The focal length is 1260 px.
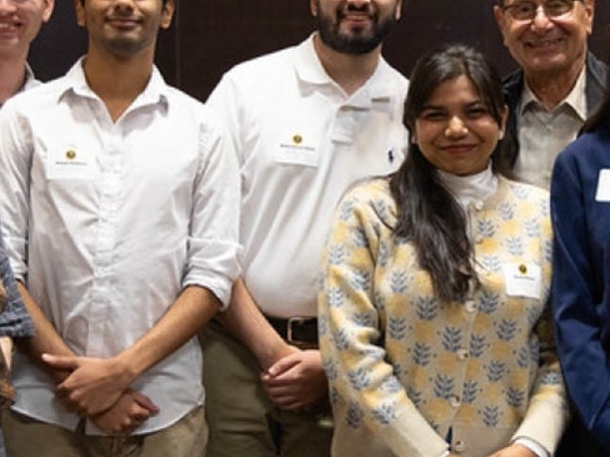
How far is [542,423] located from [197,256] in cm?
89

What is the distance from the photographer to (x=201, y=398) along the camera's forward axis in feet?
10.1

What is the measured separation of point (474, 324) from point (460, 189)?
0.30 metres

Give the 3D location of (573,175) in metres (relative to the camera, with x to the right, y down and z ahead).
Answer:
(0.55, -0.11, 2.57)

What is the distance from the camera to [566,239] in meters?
2.55

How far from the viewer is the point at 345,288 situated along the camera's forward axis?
105 inches

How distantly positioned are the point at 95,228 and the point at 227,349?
47 cm

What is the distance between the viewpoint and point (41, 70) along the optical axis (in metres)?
7.05

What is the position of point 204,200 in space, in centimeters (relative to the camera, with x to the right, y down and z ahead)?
(-24, -7, 299)

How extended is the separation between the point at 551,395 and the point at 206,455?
0.97 m

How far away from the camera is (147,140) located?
2.96 meters

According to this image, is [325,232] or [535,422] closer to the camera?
[535,422]

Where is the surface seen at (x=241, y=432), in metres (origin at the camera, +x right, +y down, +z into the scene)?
(-0.16, 0.50, 3.14)

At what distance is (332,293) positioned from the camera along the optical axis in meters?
2.67

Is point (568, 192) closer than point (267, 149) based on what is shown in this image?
Yes

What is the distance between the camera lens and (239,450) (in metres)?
3.14

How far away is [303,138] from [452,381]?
79cm

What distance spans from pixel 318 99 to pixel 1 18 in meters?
0.89

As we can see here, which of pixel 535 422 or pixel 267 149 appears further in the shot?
pixel 267 149

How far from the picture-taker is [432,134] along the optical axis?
2.68 metres

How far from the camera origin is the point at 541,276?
8.61ft
